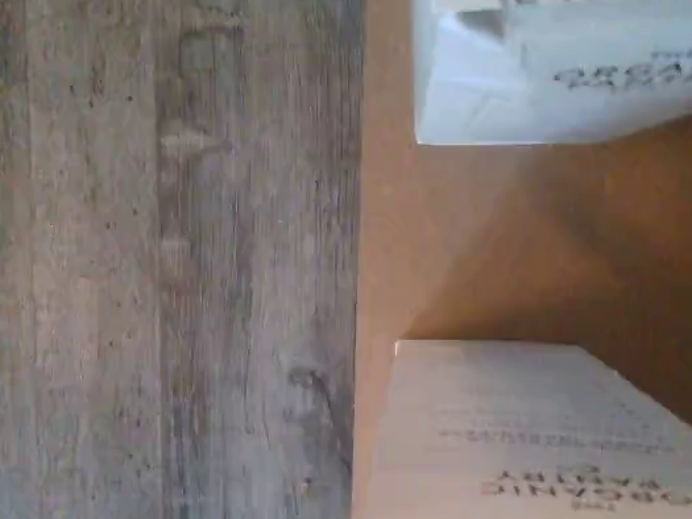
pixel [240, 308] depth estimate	14.0 inches
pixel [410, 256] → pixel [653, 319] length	3.4 inches
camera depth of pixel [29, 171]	14.0 inches
